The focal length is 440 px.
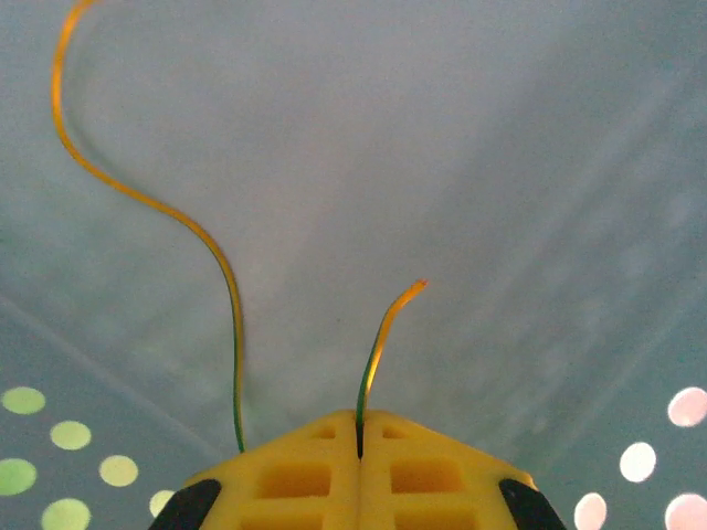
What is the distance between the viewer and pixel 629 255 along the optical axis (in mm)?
100

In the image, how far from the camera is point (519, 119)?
99 millimetres

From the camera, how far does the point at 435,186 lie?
0.104 meters

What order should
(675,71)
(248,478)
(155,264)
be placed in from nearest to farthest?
(248,478), (675,71), (155,264)

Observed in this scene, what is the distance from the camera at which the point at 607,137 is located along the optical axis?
0.316ft

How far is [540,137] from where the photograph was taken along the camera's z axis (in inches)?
3.88

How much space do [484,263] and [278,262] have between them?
0.051 m

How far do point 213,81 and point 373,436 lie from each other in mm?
92

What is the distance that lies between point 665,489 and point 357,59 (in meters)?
0.129

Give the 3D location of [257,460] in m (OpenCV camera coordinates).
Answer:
(-0.015, 0.031, 0.069)

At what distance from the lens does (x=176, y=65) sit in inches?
4.30

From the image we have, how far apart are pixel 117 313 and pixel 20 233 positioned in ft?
0.120

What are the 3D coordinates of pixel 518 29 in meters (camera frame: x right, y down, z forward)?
(0.037, -0.054, 0.096)

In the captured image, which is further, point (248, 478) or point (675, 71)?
point (675, 71)

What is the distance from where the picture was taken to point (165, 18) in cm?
10.8

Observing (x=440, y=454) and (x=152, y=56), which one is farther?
(x=152, y=56)

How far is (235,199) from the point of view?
11.2 centimetres
